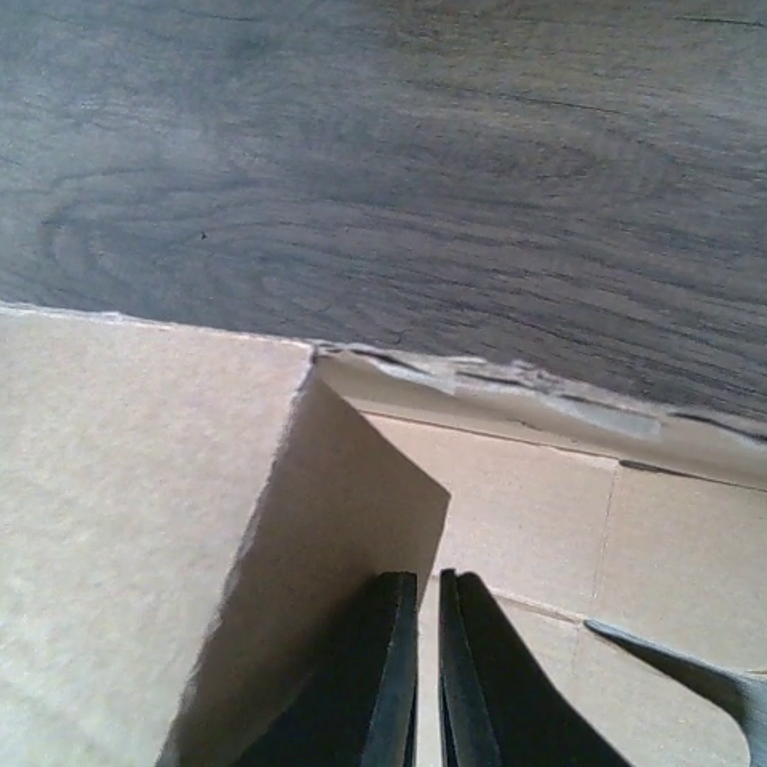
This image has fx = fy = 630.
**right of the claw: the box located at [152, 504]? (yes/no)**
No

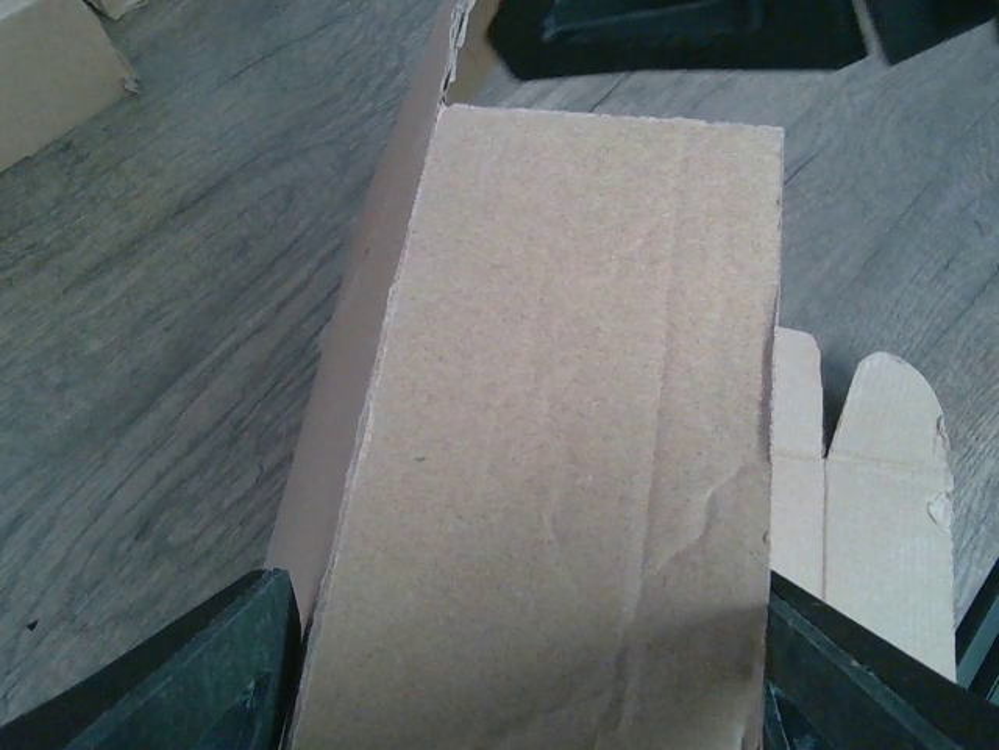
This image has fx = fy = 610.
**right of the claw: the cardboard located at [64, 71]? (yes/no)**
No

